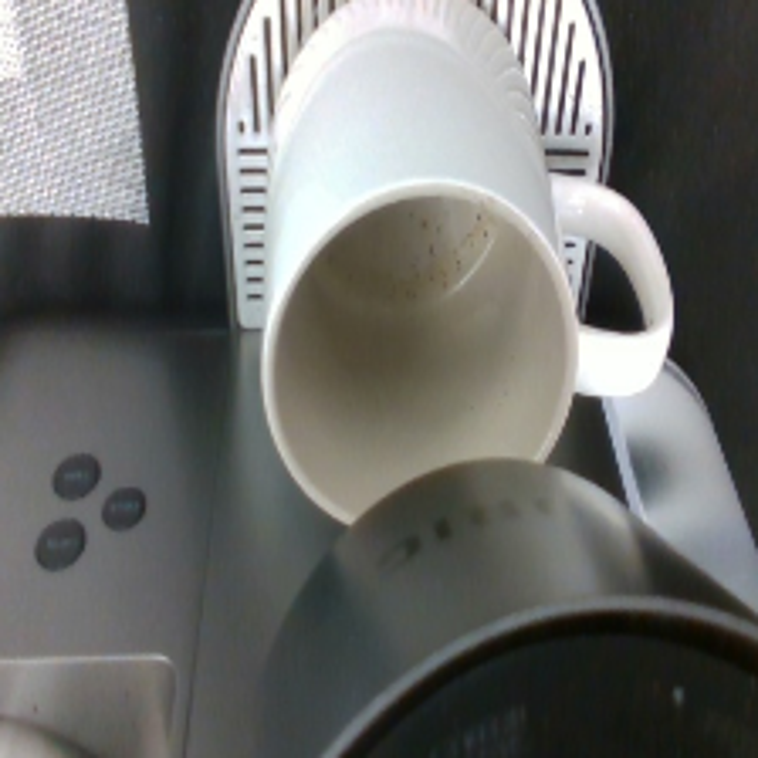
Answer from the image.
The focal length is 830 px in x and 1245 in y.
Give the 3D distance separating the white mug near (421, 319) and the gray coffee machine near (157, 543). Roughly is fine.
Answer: 12 centimetres or so.
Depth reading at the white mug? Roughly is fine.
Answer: Depth: 33 centimetres.
